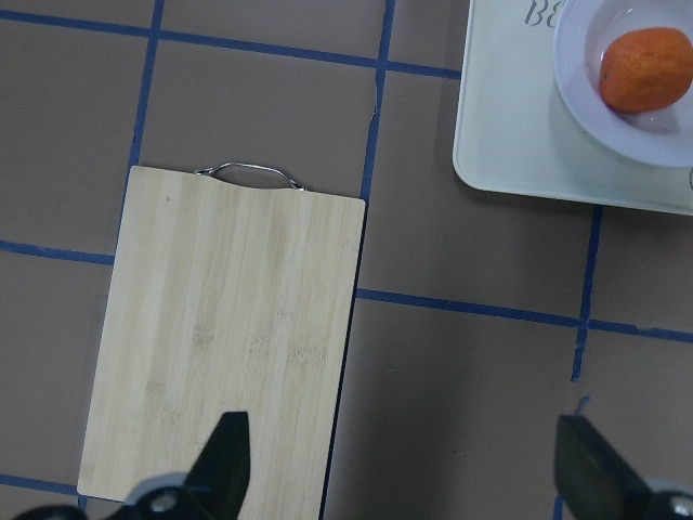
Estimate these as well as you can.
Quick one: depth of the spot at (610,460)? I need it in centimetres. About 11.9 cm
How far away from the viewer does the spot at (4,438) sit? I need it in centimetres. About 51.1 cm
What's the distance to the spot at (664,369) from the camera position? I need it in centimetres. About 50.8 cm
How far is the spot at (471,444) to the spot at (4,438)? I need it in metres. About 0.478 m
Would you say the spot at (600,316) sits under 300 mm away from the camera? No
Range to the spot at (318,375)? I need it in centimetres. About 50.6 cm
